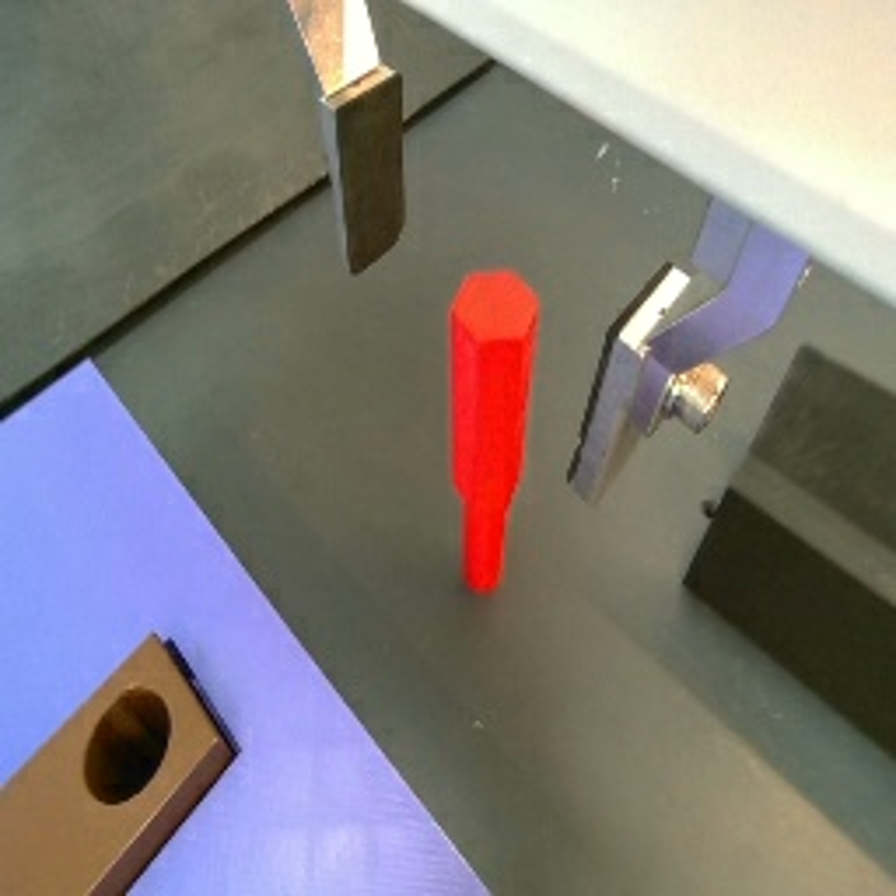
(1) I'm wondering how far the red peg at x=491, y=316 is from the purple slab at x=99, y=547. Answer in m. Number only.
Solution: 0.125
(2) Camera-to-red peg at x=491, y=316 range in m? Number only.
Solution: 0.136
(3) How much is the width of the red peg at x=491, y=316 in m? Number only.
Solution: 0.020
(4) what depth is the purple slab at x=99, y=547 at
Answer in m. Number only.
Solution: 0.161
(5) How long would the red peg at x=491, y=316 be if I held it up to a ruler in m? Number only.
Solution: 0.096
